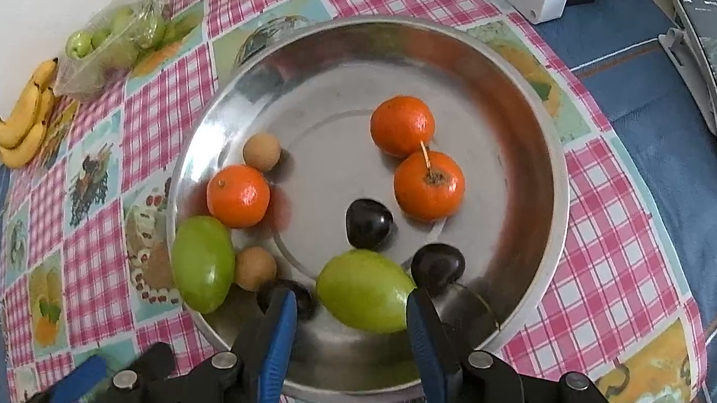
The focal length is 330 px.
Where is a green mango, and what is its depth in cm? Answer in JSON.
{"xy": [363, 289], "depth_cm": 14.8}
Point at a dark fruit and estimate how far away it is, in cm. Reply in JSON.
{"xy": [439, 264], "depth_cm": 15.7}
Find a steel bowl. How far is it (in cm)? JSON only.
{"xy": [315, 87], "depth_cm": 22.9}
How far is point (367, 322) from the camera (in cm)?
15.0
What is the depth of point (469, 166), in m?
0.185
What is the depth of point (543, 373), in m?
0.141
